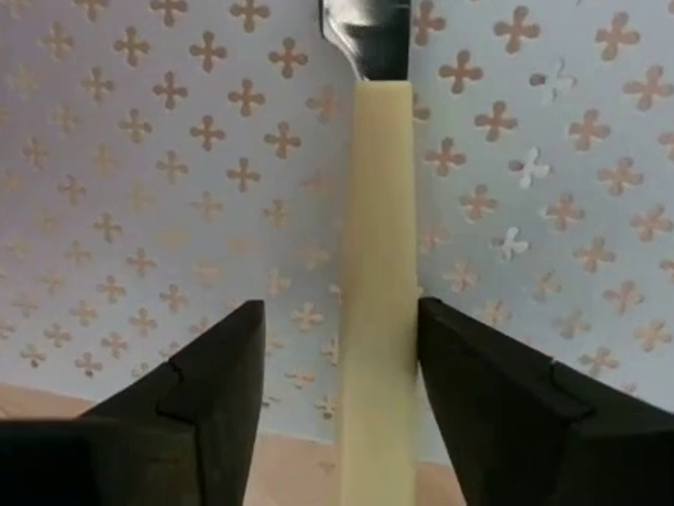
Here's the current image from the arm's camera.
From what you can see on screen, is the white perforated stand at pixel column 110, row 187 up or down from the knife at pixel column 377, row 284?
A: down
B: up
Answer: B
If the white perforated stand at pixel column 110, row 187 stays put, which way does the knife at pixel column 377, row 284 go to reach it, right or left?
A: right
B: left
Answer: B
